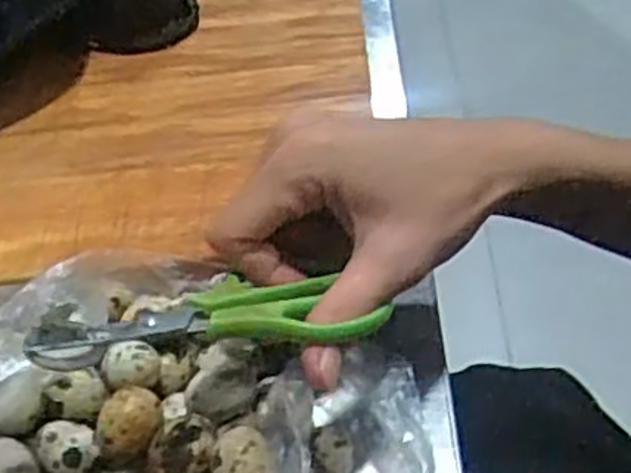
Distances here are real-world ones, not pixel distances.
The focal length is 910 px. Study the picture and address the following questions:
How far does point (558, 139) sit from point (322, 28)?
7.06 inches

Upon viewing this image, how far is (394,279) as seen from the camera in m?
0.356

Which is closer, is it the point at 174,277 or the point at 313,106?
the point at 174,277

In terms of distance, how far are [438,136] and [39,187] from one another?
0.202 metres

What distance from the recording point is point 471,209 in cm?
37.2

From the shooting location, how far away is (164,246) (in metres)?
0.425

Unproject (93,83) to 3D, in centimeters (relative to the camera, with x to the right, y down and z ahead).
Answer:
(-12.1, -8.4, 50.5)

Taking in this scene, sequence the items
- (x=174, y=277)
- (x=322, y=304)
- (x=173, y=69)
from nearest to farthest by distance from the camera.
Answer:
(x=322, y=304), (x=174, y=277), (x=173, y=69)

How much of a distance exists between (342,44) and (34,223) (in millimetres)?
197

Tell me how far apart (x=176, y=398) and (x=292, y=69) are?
0.204 metres

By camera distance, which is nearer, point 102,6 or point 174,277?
point 174,277

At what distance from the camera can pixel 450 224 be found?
0.367m

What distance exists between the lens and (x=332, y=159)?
1.172 feet

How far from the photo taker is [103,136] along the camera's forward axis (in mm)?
477

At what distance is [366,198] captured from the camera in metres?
0.357

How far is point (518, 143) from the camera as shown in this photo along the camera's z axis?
1.291 feet

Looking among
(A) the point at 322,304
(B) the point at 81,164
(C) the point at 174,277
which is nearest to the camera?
(A) the point at 322,304

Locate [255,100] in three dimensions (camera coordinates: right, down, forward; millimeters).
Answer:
(-32, -72, 487)

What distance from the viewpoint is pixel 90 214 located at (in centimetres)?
43.9

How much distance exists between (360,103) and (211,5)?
12.5cm

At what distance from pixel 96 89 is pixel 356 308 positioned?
0.229 metres

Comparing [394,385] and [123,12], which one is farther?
[123,12]

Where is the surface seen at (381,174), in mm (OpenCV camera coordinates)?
(26, -24, 357)
